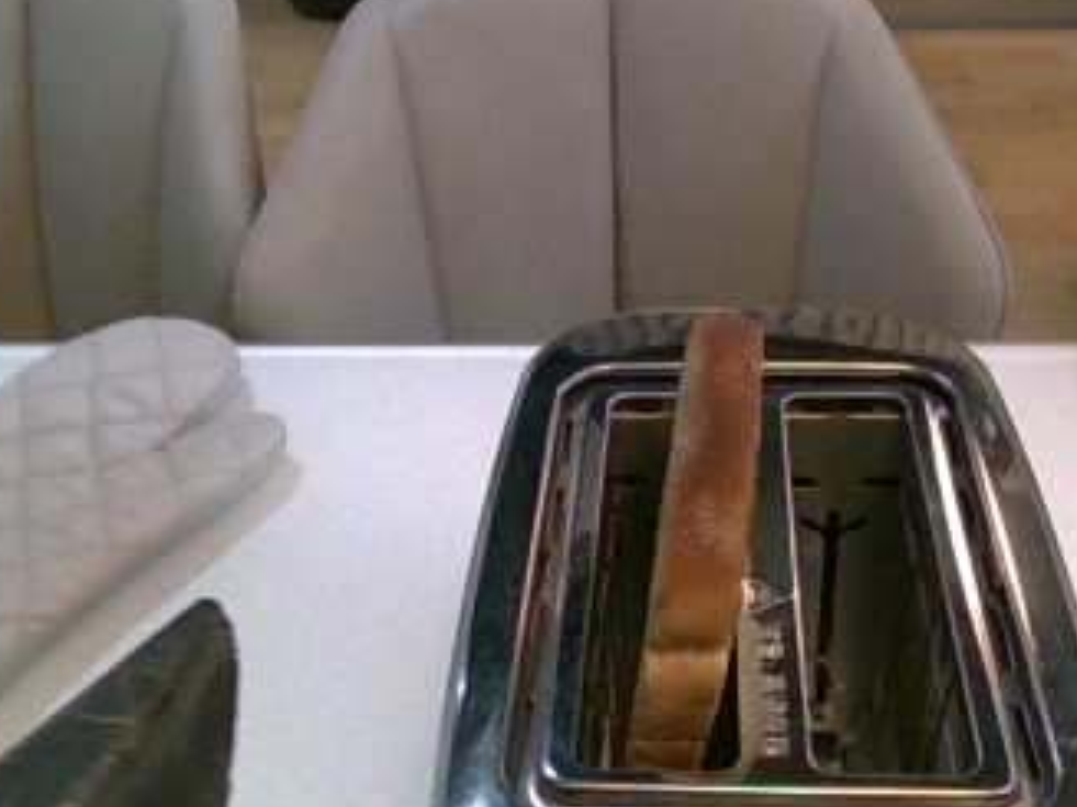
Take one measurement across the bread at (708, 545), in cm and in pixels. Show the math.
True span: about 2.1 cm
Endpoints: (656, 539), (747, 551)
Span in the image = sqrt((747 - 656)^2 + (551 - 539)^2) = 92 px
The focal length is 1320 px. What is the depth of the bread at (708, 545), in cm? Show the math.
Distance = focal length * true span / span in the image = 1320 * 2.1 / 92 = 30.1 cm
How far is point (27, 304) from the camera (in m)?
1.008
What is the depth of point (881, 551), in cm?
42.5
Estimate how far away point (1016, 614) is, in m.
0.325
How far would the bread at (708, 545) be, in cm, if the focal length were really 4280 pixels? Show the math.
Distance = focal length * true span / span in the image = 4280 * 2.1 / 92 = 97.7 cm
